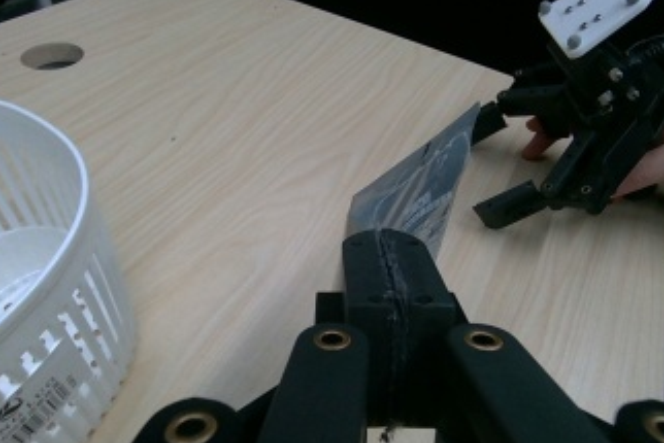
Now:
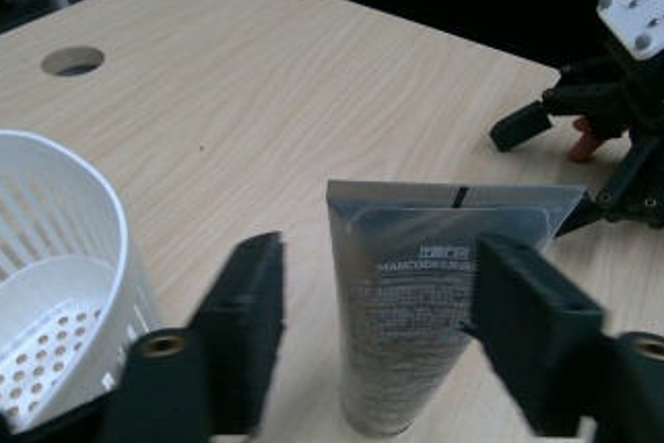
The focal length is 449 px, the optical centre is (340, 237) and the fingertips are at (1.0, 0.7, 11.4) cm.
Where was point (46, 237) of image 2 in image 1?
[20, 214]
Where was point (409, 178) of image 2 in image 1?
[370, 170]
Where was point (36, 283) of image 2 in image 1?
[3, 252]
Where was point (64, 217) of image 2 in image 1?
[38, 194]
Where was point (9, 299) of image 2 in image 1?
out of view
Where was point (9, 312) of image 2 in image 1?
out of view
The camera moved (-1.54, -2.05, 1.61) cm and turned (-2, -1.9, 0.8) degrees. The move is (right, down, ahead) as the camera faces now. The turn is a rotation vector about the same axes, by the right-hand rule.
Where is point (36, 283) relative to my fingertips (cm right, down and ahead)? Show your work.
In image 1: (3, 252)
Lens distortion: small
Without the rotation = (3, 252) rotated by (2, 1.9, -0.8) degrees = (26, 241)
Parallax in y = 241 − 283 = -42 px
Pixels from centre = 241 − 237 = 4 px
Depth = (focal length × move down − pixels from centre × move ahead) / parallax = (449 × (-2.05) − 4 × 1.61) / (-42) = (-920.45 − 6.44) / (-42) = -926.89 / (-42) = 22.1 cm
Right of the camera ≈ -15.2 cm
Down from the camera ≈ 2.3 cm
From the fingertips = (right, down, depth) − fingertips = (-15.2, 2.3, 22.1) − (1.0, 0.7, 11.4) = (-16.2, 1.6, 10.7) cm
Between the fingers? no
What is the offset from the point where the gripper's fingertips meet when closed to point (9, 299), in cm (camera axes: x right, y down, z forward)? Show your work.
In image 1: out of view, so can't triangulate
Depth by eye ≈ 20.9 cm
Right of the camera ≈ -15.6 cm
Down from the camera ≈ 2.9 cm
From the fingertips = (right, down, depth) − fingertips = (-15.6, 2.9, 20.9) − (1.0, 0.7, 11.4) = (-16.6, 2.2, 9.5) cm
Between the fingers? no
